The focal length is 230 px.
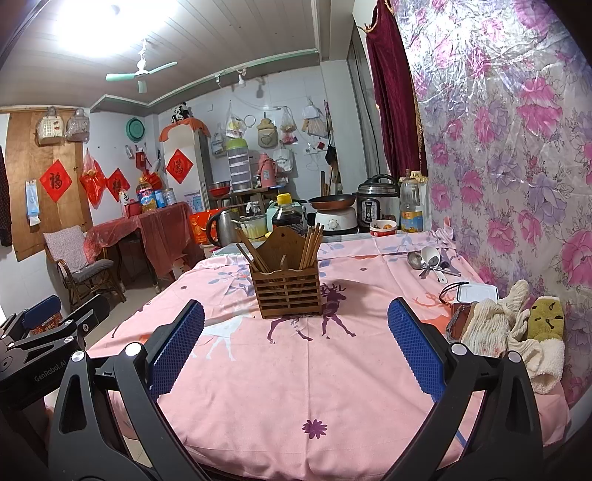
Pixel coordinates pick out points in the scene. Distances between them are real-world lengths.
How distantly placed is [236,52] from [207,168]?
59.12 inches

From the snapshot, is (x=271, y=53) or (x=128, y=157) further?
(x=128, y=157)

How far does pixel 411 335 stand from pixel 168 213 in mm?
2291

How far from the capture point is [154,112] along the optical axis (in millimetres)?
2539

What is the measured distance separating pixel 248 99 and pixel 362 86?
4.678 ft

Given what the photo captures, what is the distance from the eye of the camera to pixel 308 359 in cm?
35.9

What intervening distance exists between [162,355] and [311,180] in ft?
8.99

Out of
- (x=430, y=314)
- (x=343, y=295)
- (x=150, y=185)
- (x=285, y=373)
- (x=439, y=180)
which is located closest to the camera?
(x=285, y=373)

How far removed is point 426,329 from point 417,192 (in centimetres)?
97.0

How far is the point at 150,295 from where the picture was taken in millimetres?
1818

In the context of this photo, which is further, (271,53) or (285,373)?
(271,53)

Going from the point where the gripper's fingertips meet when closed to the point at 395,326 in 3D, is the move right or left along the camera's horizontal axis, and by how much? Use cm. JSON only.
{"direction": "right", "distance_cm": 5.0}

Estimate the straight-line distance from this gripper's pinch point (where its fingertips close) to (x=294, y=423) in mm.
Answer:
241

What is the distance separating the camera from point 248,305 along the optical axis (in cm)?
56.2

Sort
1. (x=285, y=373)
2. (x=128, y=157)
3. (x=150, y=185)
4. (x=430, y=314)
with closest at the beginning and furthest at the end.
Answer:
(x=285, y=373) → (x=430, y=314) → (x=150, y=185) → (x=128, y=157)

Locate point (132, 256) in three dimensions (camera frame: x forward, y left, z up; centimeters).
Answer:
(214.8, 190.8, -22.8)

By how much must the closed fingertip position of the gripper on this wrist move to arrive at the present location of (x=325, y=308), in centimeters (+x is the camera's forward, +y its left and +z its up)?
(37.6, -6.6, -13.0)

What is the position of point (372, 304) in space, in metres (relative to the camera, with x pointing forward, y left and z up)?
(0.482, -0.173, -0.155)

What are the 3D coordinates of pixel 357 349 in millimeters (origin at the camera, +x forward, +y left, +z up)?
(360, -109, -202)

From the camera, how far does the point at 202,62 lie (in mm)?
1724

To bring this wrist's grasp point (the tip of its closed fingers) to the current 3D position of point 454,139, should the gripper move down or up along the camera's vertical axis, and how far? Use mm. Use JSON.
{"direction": "up", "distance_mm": 332}

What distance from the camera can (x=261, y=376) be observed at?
329 mm

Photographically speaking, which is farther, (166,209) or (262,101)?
(262,101)

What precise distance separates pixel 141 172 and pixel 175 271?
5.569ft

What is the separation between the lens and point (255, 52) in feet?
5.88

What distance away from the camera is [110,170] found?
6.714 ft

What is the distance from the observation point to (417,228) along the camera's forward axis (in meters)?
0.87
